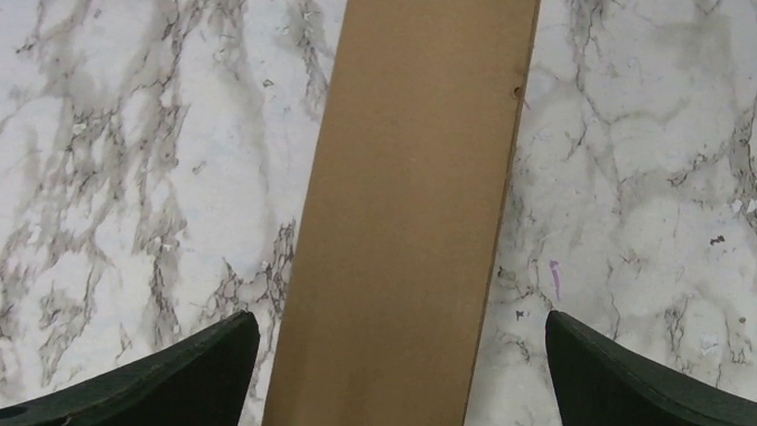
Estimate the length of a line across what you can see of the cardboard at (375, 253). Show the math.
True size ≈ 6.0 cm
Edge pixels: (299, 239), (490, 275)
Apparent size = √((490 − 299)² + (275 − 239)²) = 194 px
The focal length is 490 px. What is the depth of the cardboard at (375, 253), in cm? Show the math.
Distance = focal length × true size / apparent size = 490 × 6.0 / 194 = 15.2 cm
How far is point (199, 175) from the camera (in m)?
0.35
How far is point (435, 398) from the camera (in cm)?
14.2
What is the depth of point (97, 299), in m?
0.35
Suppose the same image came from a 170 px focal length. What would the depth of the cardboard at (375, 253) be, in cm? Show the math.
Distance = focal length × true size / apparent size = 170 × 6.0 / 194 = 5.3 cm
